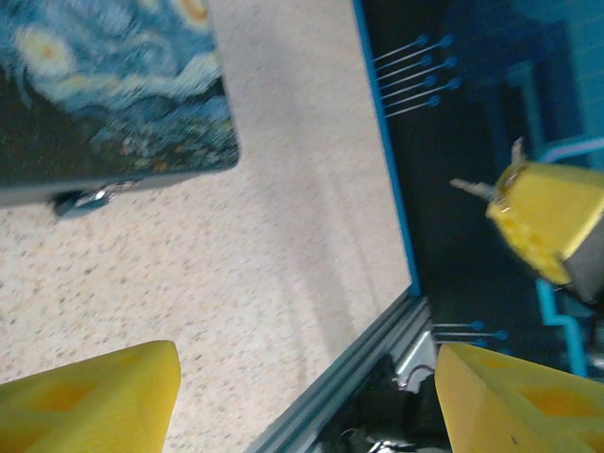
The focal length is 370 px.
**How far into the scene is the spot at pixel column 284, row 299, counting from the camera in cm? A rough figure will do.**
39 centimetres.

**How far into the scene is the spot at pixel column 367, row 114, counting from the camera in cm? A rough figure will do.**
63 centimetres.

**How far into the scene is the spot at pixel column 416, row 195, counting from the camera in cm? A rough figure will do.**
72 centimetres.

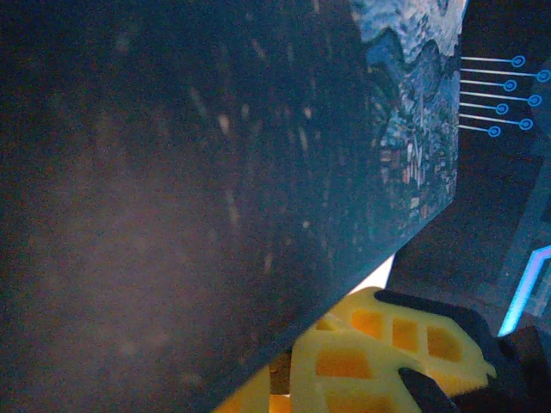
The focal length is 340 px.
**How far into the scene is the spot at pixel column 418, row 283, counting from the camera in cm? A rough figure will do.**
66 centimetres.

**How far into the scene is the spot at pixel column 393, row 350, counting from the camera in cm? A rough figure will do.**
7 centimetres.

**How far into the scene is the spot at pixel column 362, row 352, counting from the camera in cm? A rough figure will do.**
7 centimetres.

